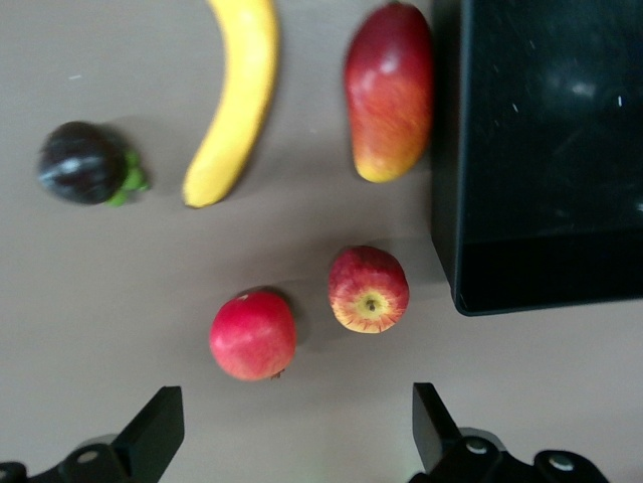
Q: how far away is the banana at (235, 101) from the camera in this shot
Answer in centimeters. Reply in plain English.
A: Relative to the camera, the banana at (235, 101) sits at a depth of 27.6 cm.
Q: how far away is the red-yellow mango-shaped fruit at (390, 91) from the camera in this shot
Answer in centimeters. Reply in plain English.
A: Relative to the camera, the red-yellow mango-shaped fruit at (390, 91) sits at a depth of 25.5 cm.
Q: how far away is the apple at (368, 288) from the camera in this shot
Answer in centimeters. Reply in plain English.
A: Relative to the camera, the apple at (368, 288) sits at a depth of 31.1 cm.
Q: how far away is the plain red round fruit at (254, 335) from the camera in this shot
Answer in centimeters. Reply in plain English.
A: Relative to the camera, the plain red round fruit at (254, 335) sits at a depth of 33.0 cm.
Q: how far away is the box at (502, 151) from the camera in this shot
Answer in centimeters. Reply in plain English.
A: Relative to the camera, the box at (502, 151) sits at a depth of 32.8 cm.
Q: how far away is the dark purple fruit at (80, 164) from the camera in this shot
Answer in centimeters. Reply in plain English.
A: Relative to the camera, the dark purple fruit at (80, 164) sits at a depth of 27.7 cm.
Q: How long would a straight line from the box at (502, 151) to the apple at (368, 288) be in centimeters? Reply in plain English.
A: The distance from the box at (502, 151) to the apple at (368, 288) is 16.3 cm.
